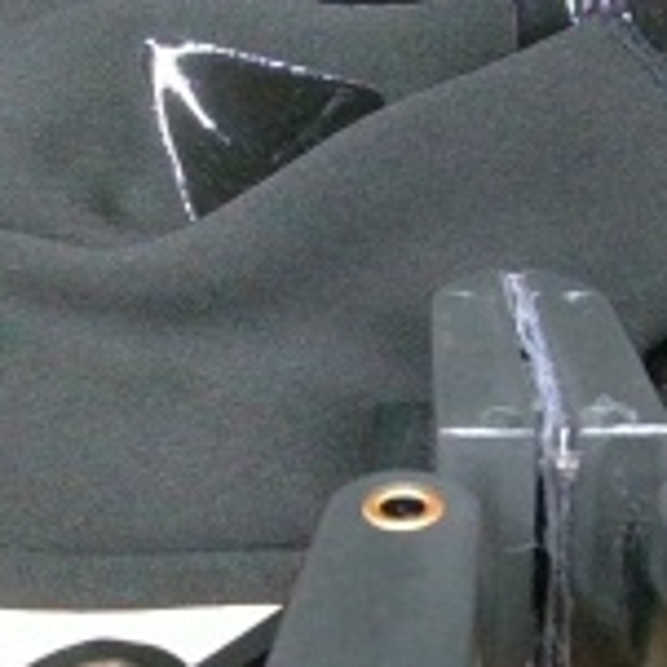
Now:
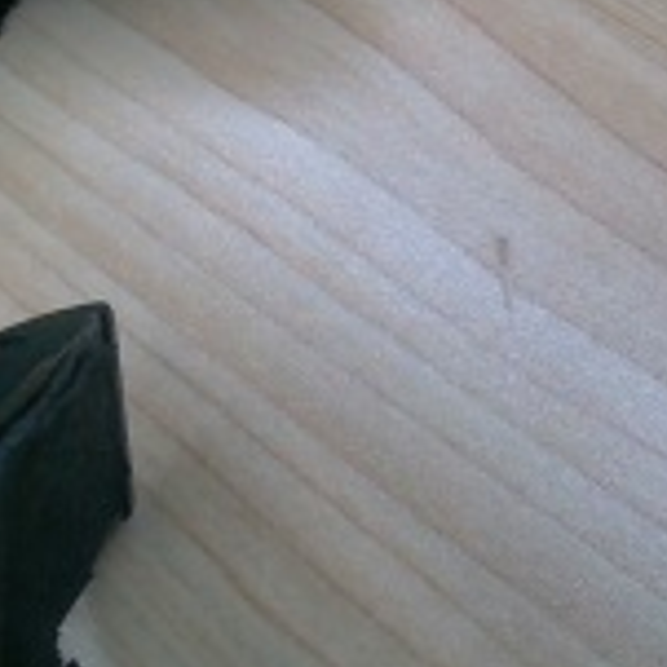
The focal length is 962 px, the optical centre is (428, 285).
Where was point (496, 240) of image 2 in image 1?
out of view
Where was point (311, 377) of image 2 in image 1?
out of view
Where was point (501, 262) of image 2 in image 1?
out of view
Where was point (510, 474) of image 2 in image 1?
out of view
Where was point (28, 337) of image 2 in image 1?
on the gripper
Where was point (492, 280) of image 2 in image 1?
out of view
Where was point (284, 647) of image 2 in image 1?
out of view
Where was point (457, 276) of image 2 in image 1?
out of view
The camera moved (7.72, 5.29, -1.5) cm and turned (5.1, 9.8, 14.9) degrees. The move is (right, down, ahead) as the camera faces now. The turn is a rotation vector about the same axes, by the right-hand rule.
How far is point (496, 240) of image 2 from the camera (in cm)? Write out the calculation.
Same point in image 1: out of view, so can't triangulate
Estimated depth ≈ 11.5 cm
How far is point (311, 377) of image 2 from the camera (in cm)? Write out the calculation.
Same point in image 1: out of view, so can't triangulate
Estimated depth ≈ 10.7 cm
